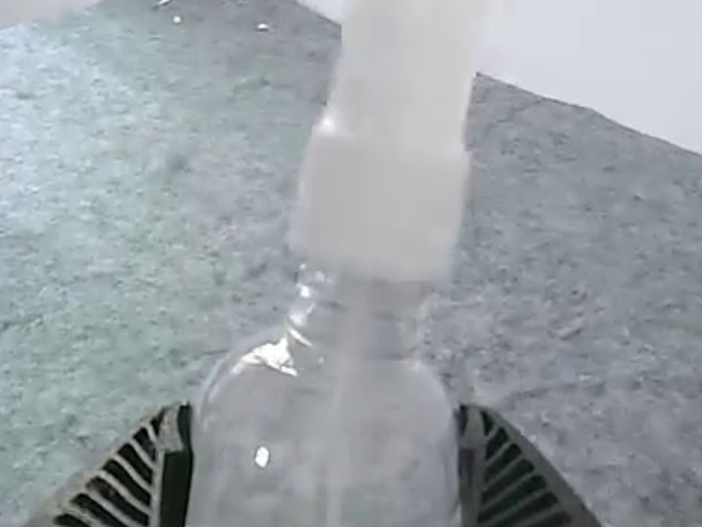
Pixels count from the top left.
Point column 533, row 199 has a depth from the camera of 42.9 centimeters.
Measured from the camera, the farther of point column 467, row 318 and point column 516, row 464 is point column 467, row 318.
The distance between the lens and point column 510, row 156 is 46.4 centimeters.
When point column 176, row 128 and point column 650, row 260 are compared by distance to the camera, the closer is point column 650, row 260.
The Euclidean distance from point column 176, row 128 to point column 533, row 199 measures 20.7 centimeters.
Seen from the camera, point column 478, row 501 lies at a depth of 10.9 centimeters.
